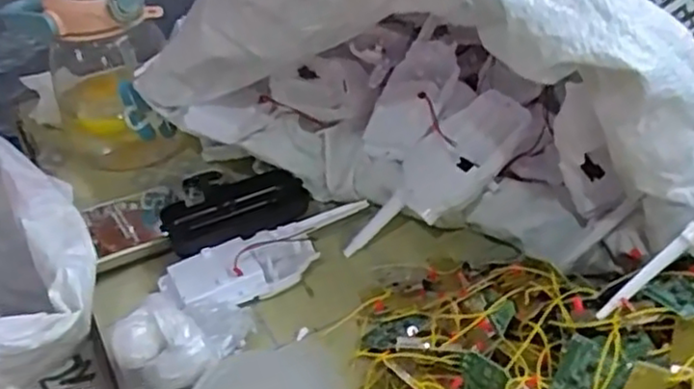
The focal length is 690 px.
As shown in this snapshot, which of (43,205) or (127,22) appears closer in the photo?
(43,205)

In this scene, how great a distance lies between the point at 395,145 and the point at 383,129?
0.02 meters

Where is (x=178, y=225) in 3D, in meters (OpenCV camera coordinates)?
(-0.133, 0.025, 0.543)

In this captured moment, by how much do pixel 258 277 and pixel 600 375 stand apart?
0.23 m

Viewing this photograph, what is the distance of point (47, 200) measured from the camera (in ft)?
1.68

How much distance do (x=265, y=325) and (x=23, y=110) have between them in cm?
42.2

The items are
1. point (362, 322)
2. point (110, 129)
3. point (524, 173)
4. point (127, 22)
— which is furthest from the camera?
point (110, 129)

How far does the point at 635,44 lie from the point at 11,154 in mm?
455

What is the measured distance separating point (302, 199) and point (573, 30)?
271 millimetres

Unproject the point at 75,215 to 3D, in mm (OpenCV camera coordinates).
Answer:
(-200, 15, 507)

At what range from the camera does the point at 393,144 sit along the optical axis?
549 mm

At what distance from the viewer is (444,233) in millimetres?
536

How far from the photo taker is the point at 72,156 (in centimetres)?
67.0

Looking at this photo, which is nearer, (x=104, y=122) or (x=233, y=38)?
(x=233, y=38)

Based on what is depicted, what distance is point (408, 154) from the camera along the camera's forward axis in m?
0.54

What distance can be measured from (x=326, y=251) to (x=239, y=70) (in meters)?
0.15

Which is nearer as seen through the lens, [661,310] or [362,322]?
[661,310]

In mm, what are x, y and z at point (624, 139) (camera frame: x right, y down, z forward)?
(140, -28, 346)

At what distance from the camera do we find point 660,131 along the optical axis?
0.34 m

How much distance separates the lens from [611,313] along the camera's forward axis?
36.5 centimetres

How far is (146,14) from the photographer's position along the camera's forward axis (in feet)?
2.02

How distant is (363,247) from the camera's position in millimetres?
524

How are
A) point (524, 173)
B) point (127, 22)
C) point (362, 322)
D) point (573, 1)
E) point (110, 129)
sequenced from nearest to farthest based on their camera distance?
point (573, 1)
point (362, 322)
point (524, 173)
point (127, 22)
point (110, 129)
